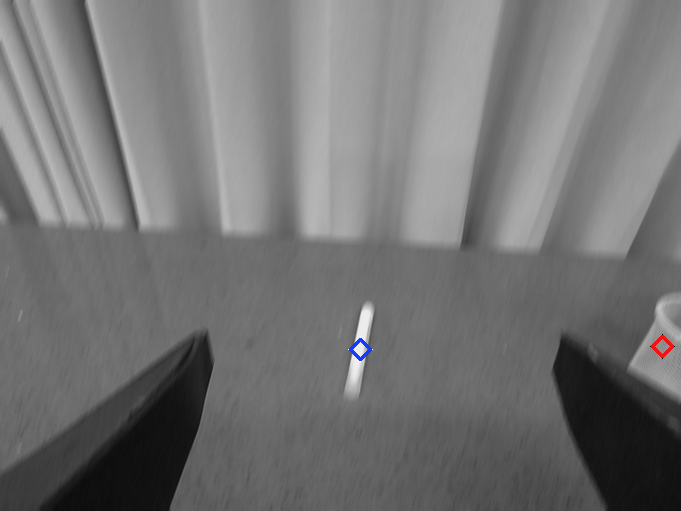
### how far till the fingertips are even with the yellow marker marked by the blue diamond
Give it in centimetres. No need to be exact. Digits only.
28

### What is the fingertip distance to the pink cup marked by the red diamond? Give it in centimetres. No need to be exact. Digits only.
42

